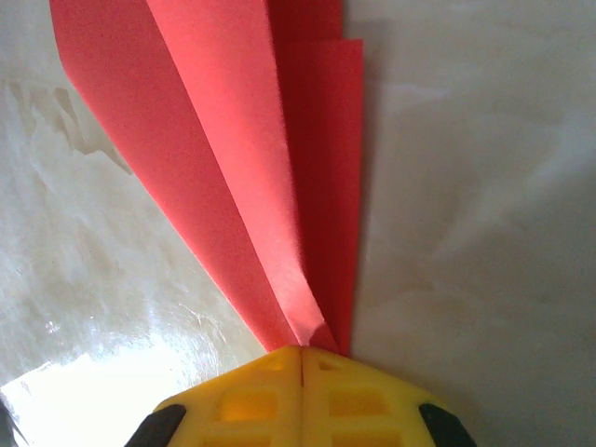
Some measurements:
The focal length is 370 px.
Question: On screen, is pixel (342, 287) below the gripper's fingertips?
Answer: No.

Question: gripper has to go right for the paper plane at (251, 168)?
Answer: No.

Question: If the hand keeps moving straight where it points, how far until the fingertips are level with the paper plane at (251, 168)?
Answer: The forward distance from the fingertips along the gripper's pointing direction to the paper plane at (251, 168) is 10 millimeters.

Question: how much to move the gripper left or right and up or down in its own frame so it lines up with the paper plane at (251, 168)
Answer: The in-plane displacement from the gripper axis to the paper plane at (251, 168) amounts to 11 millimeters left and 49 millimeters up.

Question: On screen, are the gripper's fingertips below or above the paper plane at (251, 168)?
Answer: The gripper's fingertips appear below the paper plane at (251, 168) in the picture.

